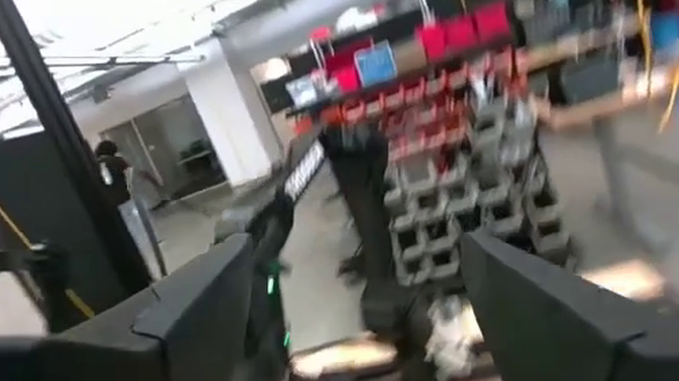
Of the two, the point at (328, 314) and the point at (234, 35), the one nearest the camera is the point at (328, 314).
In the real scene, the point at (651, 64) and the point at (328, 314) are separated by 2.25 m, point to point.
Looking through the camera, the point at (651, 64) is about 2.25 m away.
